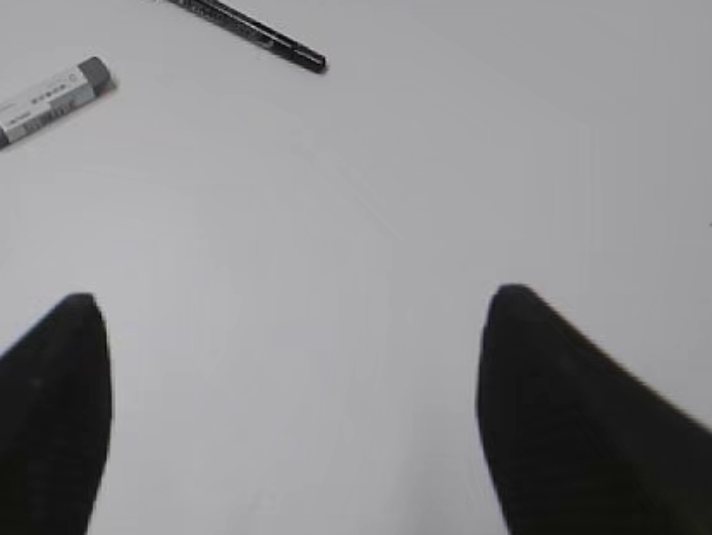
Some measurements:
Distance of the eraser from the lens?
[1] 38.7 cm [2] 19.2 cm [3] 9.6 cm

1

Is the gripper more to the left than the eraser is?
[1] Yes [2] No

2

